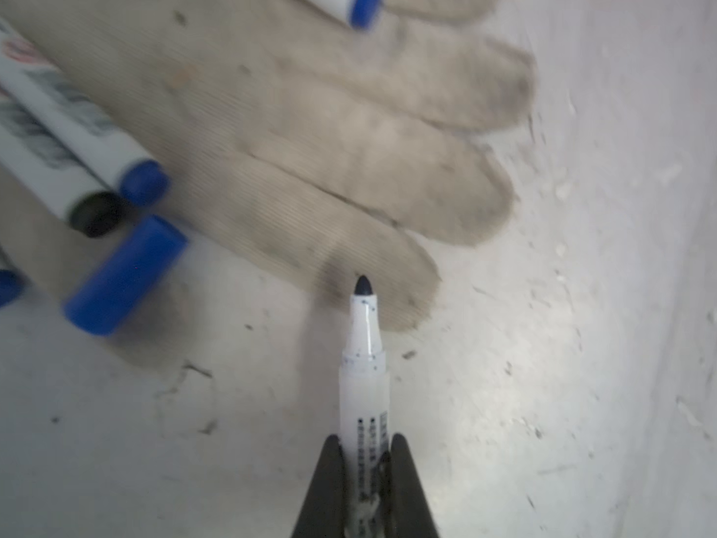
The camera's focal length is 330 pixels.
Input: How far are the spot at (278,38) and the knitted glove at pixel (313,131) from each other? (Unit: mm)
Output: 29 mm
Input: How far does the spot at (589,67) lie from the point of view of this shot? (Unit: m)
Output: 0.11 m
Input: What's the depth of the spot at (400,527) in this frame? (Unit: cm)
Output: 6 cm
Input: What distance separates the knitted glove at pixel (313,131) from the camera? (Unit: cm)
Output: 10 cm
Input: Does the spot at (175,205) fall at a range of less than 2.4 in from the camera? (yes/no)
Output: no
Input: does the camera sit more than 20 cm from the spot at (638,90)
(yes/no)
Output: no
